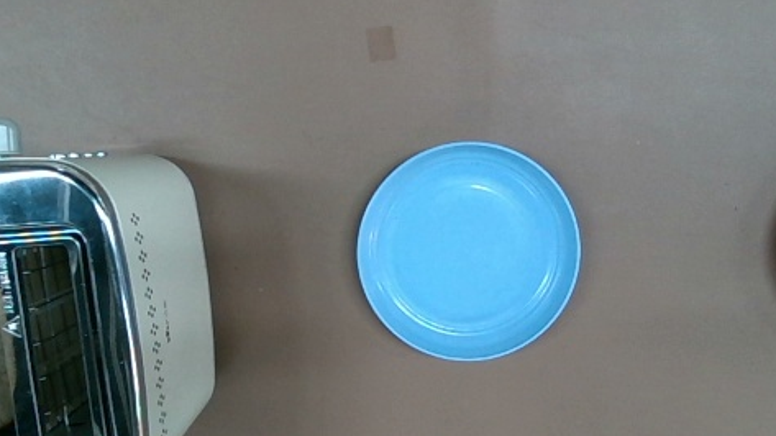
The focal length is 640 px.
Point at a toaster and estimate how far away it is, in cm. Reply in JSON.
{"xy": [87, 240], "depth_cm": 40.6}
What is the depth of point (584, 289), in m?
0.59
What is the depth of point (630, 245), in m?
0.59
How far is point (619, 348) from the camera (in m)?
0.60
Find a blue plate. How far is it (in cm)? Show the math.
Pixel: (470, 241)
Opposite edges: (358, 251), (579, 251)
Apparent size = 579 - 358 = 221 px
Physical size ≈ 19.8 cm
Distance = focal length · physical size / apparent size = 640 · 19.8 / 221 = 57.3 cm
